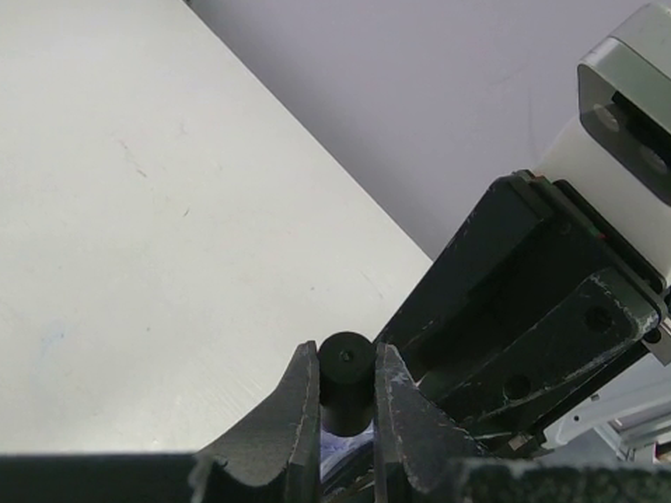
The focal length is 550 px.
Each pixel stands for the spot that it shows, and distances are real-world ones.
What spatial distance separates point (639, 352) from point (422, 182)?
0.70m

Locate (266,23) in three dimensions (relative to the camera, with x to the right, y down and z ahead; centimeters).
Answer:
(-10.6, -35.2, 88.1)

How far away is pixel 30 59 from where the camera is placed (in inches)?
26.06

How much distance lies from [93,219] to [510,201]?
0.52 m

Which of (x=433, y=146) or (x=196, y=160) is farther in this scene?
(x=433, y=146)

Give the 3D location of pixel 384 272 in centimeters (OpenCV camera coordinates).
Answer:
(6.9, 3.1, 77.4)

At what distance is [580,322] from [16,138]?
0.61 meters

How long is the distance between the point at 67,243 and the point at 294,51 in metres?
0.48

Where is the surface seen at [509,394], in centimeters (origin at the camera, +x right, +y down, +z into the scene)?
(5.5, 4.6, 17.0)

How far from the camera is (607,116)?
0.497 feet

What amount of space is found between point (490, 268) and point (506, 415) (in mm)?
56

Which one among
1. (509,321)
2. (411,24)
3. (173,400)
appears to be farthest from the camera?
(411,24)

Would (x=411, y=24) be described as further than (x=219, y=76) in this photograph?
No

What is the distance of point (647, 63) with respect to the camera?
0.14 m

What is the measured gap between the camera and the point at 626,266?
16.3 centimetres

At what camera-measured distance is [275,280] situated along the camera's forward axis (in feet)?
2.18

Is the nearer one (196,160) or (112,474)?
(112,474)

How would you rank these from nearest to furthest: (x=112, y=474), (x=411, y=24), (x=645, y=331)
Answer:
(x=112, y=474)
(x=645, y=331)
(x=411, y=24)

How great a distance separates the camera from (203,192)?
0.69 meters

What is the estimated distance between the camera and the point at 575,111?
697 millimetres

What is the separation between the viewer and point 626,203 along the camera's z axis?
0.16 metres

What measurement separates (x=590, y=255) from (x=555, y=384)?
0.04 meters

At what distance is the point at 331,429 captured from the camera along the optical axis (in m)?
0.14
